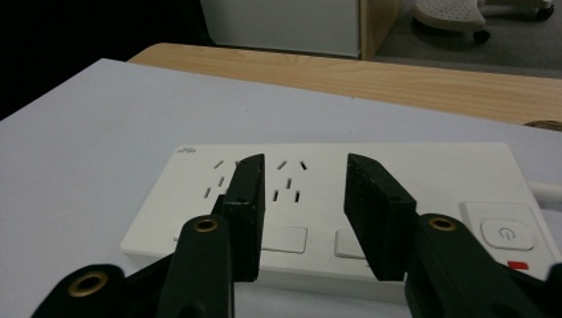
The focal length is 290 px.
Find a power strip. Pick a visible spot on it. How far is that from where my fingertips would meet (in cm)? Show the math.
Where the fingertips would meet: pixel (303, 175), depth ≈ 11.2 cm
Power strip: pixel (463, 180), depth ≈ 14.8 cm
Forward = object depth − fingertip depth = 14.8 − 11.2 = 3.6 cm
Right of the fingertips ≈ 8.5 cm
Down from the fingertips ≈ 0.5 cm
Total distance = √(forward² + right² + down²) = √(3.6² + 8.5² + 0.5²) = 9.2 cm
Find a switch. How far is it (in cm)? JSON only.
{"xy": [506, 233], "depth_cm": 12.3}
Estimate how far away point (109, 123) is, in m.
0.307
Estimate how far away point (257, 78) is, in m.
0.351
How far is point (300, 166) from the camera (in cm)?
17.7
